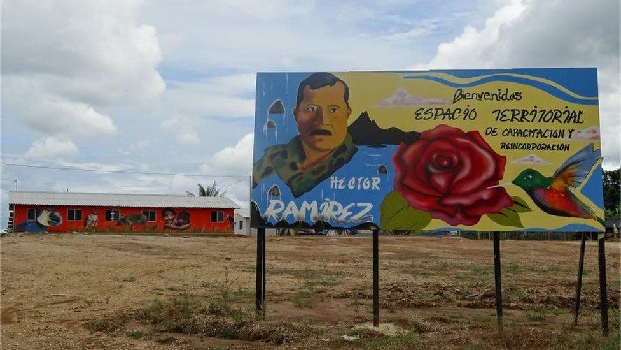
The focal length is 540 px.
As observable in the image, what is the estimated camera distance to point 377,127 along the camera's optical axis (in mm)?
8969

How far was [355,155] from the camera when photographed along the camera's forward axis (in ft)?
29.3

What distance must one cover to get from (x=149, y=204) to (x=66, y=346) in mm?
42351

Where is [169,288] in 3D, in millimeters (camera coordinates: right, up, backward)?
(-3455, -2776, -13305)

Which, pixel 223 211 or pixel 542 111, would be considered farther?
pixel 223 211

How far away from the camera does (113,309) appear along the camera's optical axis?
10.5m

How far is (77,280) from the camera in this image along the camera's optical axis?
14.4m

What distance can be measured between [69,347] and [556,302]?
10044mm

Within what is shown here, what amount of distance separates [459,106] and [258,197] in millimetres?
3634

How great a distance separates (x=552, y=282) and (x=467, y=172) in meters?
9.70

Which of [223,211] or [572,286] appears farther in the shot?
[223,211]

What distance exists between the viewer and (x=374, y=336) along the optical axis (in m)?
8.24

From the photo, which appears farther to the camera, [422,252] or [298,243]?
[298,243]

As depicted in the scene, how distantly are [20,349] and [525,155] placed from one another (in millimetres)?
8054

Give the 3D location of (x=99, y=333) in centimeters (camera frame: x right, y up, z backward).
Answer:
(-325, -243, -837)

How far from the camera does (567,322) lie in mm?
9922

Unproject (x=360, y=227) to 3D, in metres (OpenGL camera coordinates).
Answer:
(0.81, -0.85, -8.77)

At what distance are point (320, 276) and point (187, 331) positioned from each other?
9.42 metres

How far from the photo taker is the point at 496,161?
879 cm

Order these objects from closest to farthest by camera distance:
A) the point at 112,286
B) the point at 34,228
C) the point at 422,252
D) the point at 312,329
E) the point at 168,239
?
1. the point at 312,329
2. the point at 112,286
3. the point at 422,252
4. the point at 168,239
5. the point at 34,228

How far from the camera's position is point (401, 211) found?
8781 millimetres

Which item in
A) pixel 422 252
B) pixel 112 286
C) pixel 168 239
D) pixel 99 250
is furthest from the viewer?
pixel 168 239

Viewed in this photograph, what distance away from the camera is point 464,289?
14.3 meters
